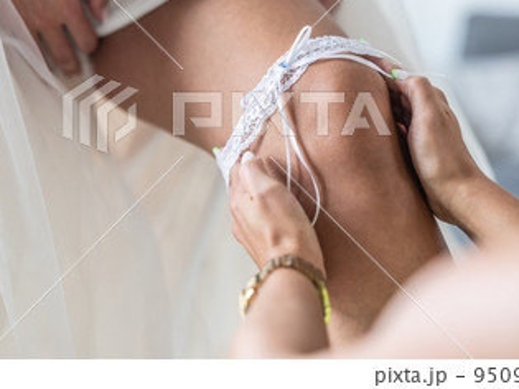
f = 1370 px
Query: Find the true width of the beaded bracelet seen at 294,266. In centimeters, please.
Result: 6.5 cm
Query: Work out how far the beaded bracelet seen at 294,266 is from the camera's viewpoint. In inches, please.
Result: 41.3 in
